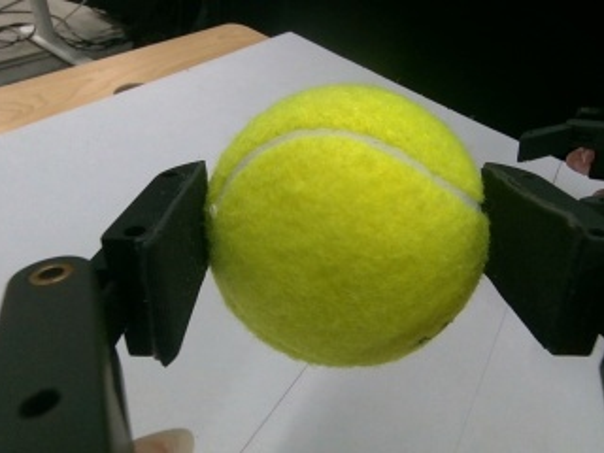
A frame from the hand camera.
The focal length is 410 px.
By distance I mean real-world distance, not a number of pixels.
What is the Euclidean distance between point <469, 233> and point <448, 378>?
Answer: 20.4cm
If you stretched a string from point <312, 280> straight to point <259, 82>, how long would it be?
Answer: 43.4cm
how far is it point <591, 418> to point <78, 50>
Answer: 208.0cm
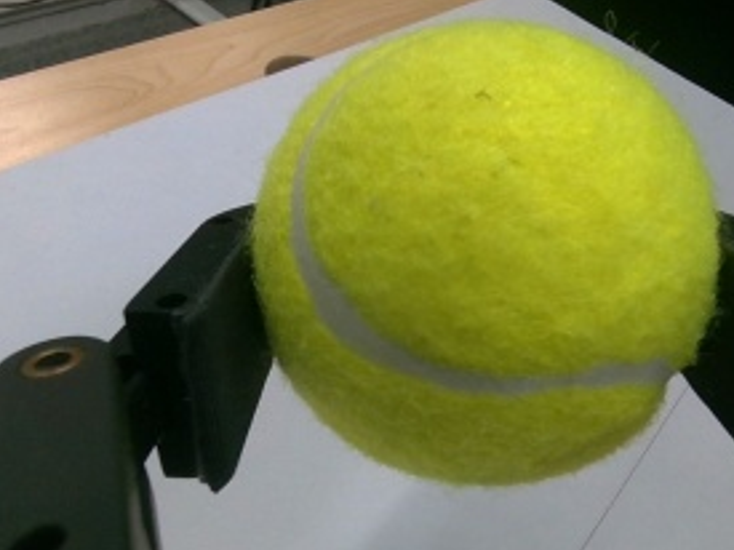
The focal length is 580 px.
What is the Euclidean distance between point <591, 156> and point <105, 33>?
Answer: 181.6cm
If you stretched a string from point <94, 70> straight to point <455, 270>, how long would it be?
Answer: 39.0cm
how far is it point <708, 548> to point <300, 431>
Answer: 16.5cm
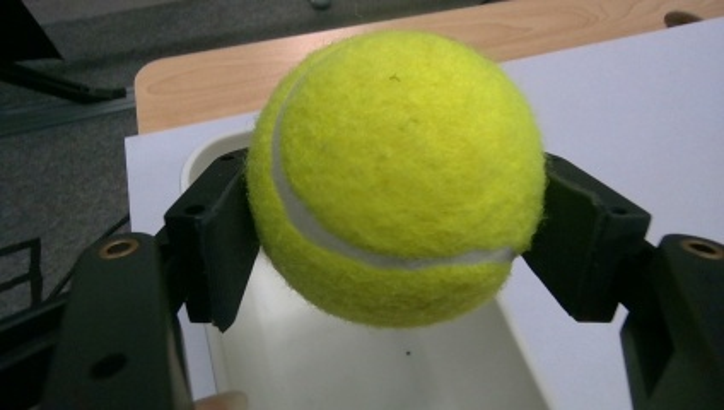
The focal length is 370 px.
What is the Euclidean distance between point <574, 24> and point <251, 52>?
Answer: 32.8cm
If you stretched a string from point <270, 325> straight to point <186, 113>, how long would it be?
Answer: 18.6cm
how far is it point <482, 373> to point <613, 147>
Answer: 21.9cm
